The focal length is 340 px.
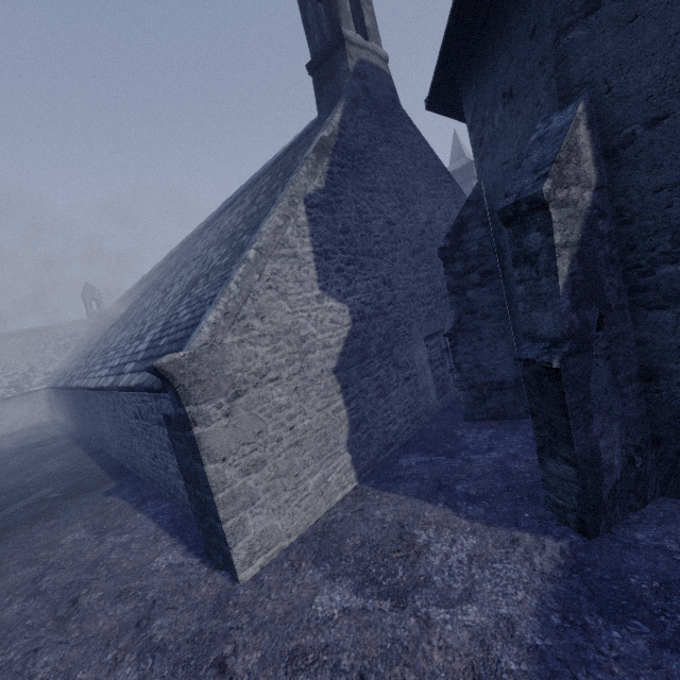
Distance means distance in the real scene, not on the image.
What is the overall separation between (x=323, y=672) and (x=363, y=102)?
1033 cm

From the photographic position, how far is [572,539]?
4.11 meters

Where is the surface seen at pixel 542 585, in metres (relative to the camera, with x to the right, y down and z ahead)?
(2.16, 2.62, 3.63)

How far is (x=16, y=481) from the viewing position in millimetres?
12883

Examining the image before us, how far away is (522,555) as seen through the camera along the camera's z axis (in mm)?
4066

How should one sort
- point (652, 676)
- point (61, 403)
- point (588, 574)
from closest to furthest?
point (652, 676)
point (588, 574)
point (61, 403)

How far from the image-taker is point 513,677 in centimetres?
289

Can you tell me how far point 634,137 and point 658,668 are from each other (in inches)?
199

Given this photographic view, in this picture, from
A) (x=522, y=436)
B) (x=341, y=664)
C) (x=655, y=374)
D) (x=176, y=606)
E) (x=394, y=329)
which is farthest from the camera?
(x=394, y=329)

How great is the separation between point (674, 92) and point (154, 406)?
29.0ft

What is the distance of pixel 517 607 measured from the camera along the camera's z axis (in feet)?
11.4

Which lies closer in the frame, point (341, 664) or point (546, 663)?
point (546, 663)

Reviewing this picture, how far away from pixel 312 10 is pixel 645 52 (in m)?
8.40

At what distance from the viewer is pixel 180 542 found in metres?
6.14

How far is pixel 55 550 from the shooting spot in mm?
6973

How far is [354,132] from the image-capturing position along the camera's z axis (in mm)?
7848

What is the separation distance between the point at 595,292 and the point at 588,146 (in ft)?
5.53

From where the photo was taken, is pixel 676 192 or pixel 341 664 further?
pixel 676 192

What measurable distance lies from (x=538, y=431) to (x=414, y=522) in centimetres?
223

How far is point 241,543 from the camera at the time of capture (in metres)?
4.78

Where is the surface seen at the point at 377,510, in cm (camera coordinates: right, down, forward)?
(62, 282, 562)

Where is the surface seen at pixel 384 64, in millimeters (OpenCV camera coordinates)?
(1190, -7444, 9180)
